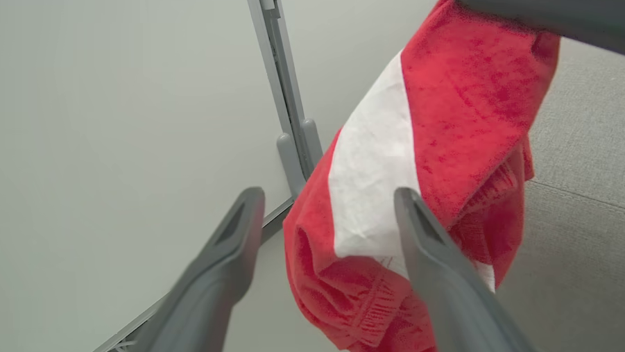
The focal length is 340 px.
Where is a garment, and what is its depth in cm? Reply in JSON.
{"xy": [433, 134], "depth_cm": 12.0}
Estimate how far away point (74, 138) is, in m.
0.467
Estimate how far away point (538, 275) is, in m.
0.350
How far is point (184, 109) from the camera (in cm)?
57.3
